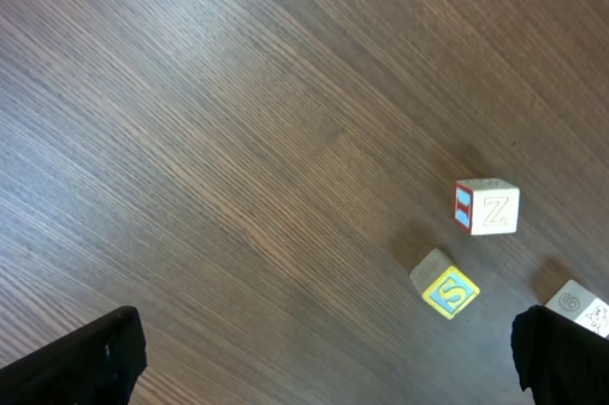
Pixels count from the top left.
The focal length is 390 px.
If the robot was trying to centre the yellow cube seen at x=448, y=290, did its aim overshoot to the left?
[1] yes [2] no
1
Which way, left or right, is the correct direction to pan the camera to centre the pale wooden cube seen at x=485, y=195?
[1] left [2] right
2
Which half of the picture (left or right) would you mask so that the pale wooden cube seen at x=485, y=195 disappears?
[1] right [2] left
1
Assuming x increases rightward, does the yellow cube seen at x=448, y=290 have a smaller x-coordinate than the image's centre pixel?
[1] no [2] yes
1
